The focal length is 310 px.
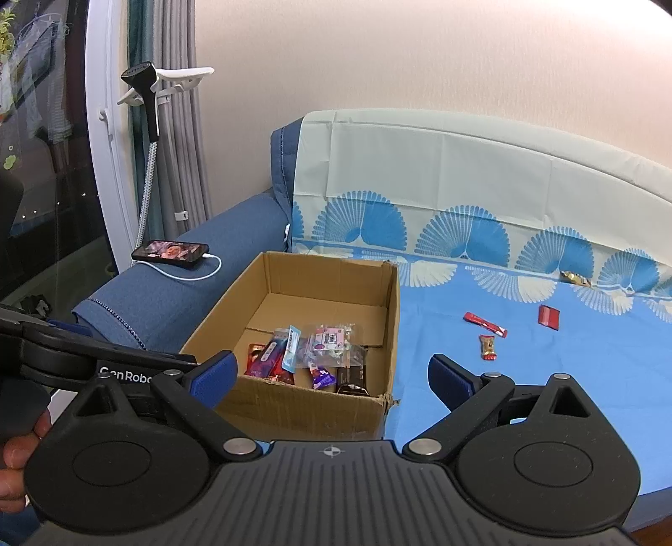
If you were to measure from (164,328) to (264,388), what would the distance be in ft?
0.735

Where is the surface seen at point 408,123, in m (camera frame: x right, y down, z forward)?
(0.203, -0.425, 0.754)

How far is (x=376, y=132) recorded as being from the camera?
784mm

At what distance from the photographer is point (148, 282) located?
48.4 centimetres

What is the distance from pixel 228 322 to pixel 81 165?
3.330ft

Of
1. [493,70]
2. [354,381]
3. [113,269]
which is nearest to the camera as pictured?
[354,381]

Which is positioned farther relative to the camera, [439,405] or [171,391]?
[439,405]

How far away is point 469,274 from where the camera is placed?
78.8cm

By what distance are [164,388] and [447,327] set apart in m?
0.621

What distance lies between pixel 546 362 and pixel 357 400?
43.0 centimetres

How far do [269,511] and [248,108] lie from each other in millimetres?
1215

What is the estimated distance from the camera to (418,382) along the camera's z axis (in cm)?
50.5

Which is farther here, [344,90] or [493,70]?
[344,90]

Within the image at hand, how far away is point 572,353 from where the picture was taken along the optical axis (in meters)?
0.509

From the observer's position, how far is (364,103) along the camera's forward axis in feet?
2.920

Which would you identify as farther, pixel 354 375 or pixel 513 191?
pixel 513 191

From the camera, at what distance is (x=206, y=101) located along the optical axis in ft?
3.378

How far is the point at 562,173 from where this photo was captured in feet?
2.166

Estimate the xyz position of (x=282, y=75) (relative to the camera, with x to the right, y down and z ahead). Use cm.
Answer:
(-17.6, -71.2, 91.1)

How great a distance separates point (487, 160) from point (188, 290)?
2.542ft

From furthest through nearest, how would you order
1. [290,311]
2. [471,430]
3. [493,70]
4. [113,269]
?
[113,269]
[493,70]
[290,311]
[471,430]

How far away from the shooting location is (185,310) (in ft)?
1.645

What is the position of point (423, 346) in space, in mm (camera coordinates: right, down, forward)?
(173, 126, 581)
